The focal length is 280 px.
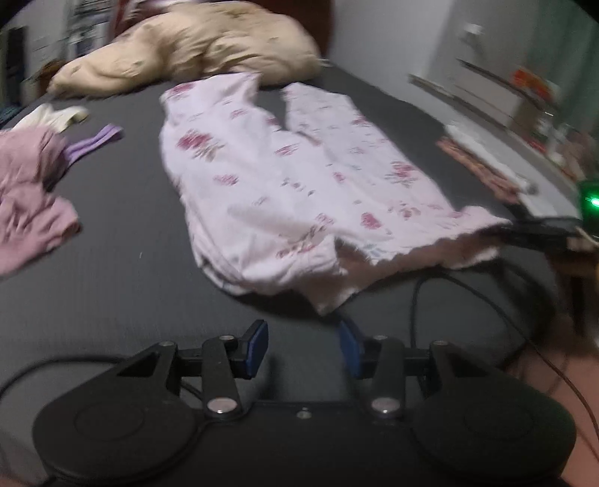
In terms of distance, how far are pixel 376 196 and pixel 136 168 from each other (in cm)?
32.5

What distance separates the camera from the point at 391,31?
3.553 ft

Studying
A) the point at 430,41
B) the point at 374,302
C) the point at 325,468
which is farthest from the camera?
the point at 430,41

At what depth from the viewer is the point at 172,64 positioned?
57.2 centimetres

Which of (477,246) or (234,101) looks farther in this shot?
(234,101)

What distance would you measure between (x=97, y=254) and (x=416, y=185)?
1.468ft

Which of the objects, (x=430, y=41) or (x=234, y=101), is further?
(x=430, y=41)

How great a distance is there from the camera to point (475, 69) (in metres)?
0.697

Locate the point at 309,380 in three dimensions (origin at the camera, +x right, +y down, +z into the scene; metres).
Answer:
(0.000, 0.085, 0.182)

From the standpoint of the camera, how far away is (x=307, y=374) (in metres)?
0.185

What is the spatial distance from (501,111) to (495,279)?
71.9 centimetres

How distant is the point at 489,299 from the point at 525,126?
875 millimetres

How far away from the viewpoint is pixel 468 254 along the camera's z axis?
30.5cm

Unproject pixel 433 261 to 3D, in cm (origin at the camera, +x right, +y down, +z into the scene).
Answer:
(13.7, 0.4, 28.9)

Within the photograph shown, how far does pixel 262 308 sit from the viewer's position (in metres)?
0.213

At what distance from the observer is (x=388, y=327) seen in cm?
23.0

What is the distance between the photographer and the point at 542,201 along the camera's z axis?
1.800 ft

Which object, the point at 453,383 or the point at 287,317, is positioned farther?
the point at 287,317

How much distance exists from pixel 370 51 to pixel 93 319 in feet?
5.766

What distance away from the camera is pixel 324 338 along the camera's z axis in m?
0.208

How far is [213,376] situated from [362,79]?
1739 millimetres

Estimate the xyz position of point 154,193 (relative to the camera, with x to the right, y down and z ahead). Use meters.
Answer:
(-0.176, -0.072, 0.276)

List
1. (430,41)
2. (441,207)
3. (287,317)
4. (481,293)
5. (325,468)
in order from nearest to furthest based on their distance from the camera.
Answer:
(325,468) → (287,317) → (481,293) → (441,207) → (430,41)
